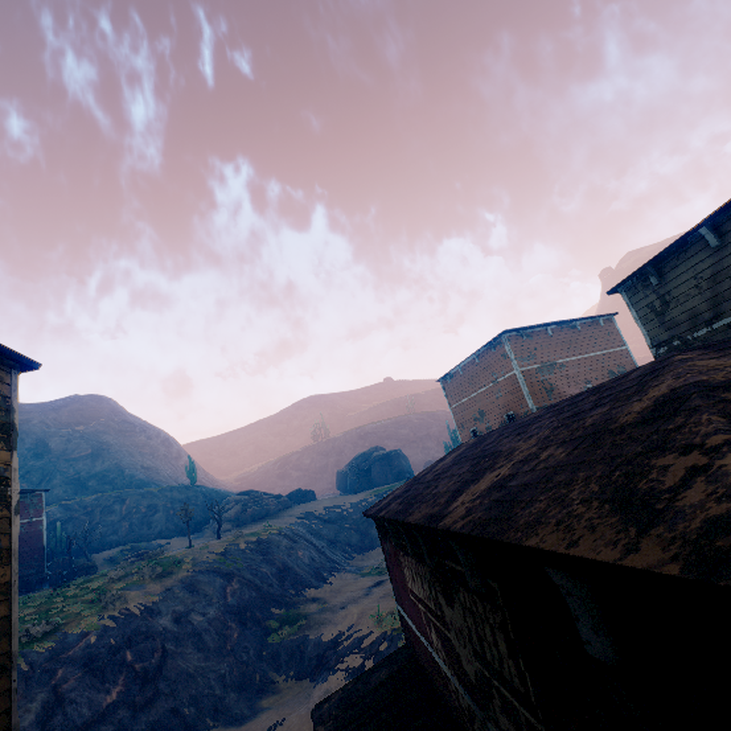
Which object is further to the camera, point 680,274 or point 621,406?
point 680,274

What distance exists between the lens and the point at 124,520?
4867 centimetres

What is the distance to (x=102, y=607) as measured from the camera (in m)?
22.1

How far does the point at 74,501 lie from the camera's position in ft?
167

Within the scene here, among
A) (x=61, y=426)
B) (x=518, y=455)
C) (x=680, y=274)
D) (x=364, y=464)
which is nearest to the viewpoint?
(x=518, y=455)

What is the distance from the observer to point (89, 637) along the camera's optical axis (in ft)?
64.6

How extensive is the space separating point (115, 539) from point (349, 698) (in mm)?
48535

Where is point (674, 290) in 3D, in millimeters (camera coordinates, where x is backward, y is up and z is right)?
(-10746, 1920, 7808)

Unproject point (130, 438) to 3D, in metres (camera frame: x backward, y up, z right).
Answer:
(-71.81, -12.24, -39.99)

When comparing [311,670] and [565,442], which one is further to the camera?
[311,670]

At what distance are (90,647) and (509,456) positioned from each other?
23243 mm

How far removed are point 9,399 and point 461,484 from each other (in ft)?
23.3

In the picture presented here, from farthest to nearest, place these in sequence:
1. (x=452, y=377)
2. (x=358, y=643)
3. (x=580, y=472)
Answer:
(x=452, y=377) → (x=358, y=643) → (x=580, y=472)

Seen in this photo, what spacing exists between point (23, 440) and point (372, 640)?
218 ft

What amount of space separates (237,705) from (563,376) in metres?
22.5

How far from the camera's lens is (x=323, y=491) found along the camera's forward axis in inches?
3045

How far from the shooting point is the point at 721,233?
9311 mm

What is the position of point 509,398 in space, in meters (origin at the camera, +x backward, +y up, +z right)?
(-23.43, -1.77, 7.88)

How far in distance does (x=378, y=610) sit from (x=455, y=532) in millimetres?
21099

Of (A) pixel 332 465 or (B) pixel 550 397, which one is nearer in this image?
(B) pixel 550 397

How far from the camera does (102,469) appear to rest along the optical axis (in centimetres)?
6065

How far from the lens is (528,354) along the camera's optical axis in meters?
23.0

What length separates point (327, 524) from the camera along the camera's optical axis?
44108mm
